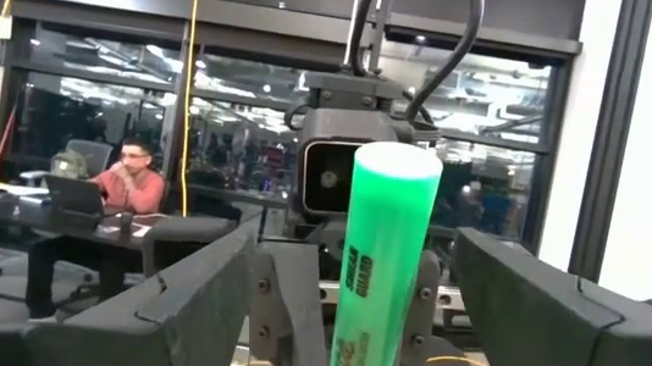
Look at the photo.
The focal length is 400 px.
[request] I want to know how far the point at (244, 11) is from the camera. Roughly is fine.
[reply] 3.31 meters from the camera.
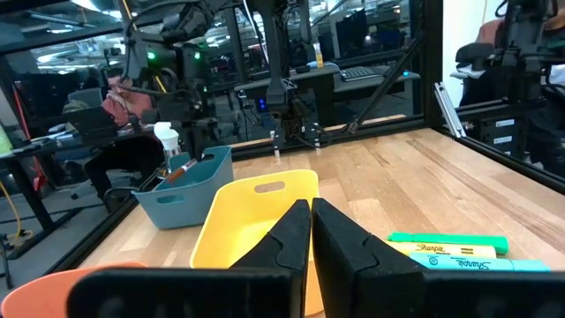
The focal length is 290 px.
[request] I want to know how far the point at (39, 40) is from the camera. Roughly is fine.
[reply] 3.28 meters from the camera.
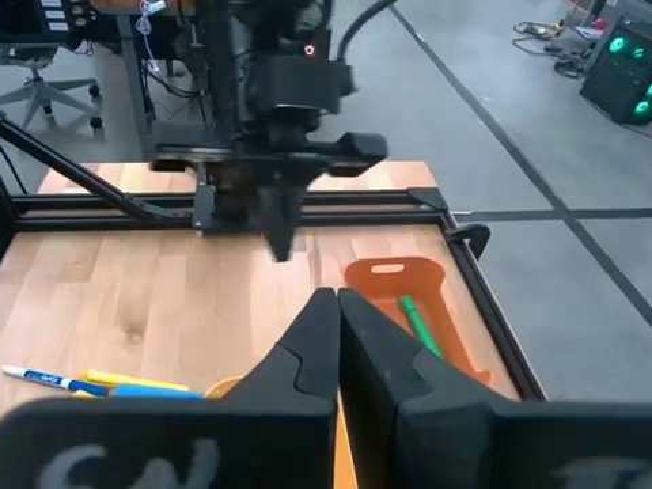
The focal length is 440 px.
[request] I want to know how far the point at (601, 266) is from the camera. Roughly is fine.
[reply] 1.96 meters from the camera.
